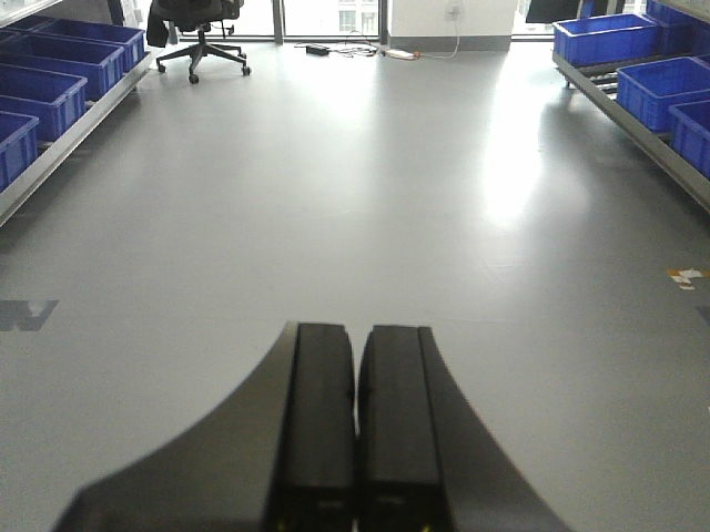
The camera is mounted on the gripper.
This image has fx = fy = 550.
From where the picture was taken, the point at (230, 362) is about 144 centimeters away.
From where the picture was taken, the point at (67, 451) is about 123 centimeters away.
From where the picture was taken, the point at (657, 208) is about 206 centimeters away.
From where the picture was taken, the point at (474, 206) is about 210 centimeters away.
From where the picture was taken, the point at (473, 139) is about 265 centimeters away.
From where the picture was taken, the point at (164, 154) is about 257 centimeters away.
